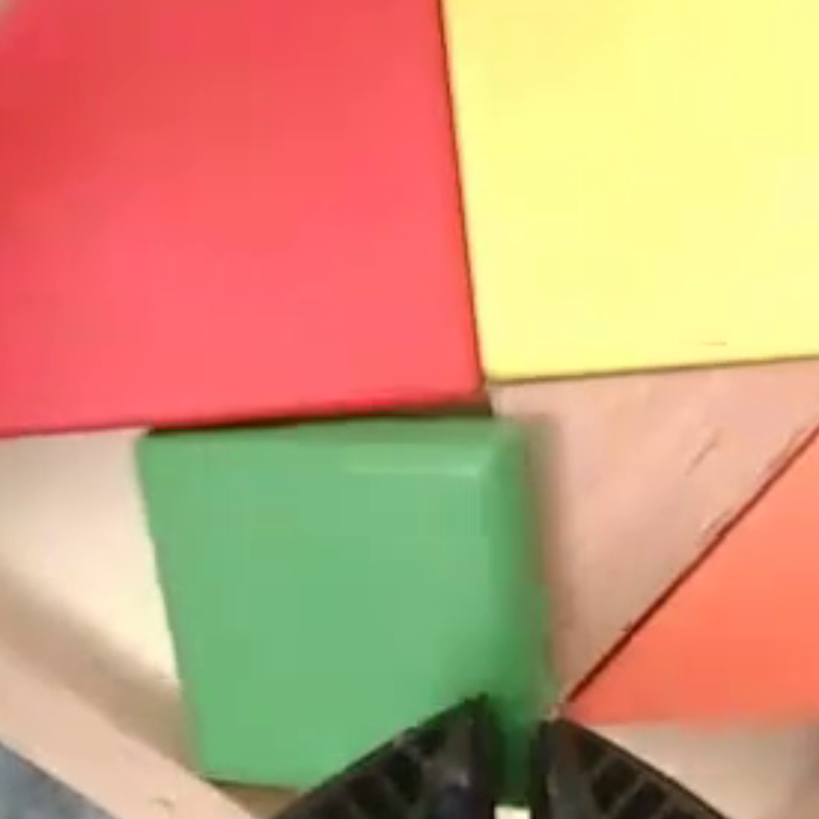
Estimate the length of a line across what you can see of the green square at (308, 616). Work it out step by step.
Actual size: about 3.5 cm
Opposite edges: (169, 627), (546, 599)
Apparent size = sqrt((546 - 169)^2 + (627 - 599)^2) = 378 px
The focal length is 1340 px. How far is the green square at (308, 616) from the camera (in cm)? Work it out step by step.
Depth = focal length * actual size / apparent size = 1340 * 3.5 / 378 = 12.4 cm
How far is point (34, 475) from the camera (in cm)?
12.6
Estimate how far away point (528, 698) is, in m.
0.120
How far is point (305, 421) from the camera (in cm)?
11.9
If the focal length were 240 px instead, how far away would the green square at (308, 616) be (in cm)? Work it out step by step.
Depth = focal length * actual size / apparent size = 240 * 3.5 / 378 = 2.2 cm
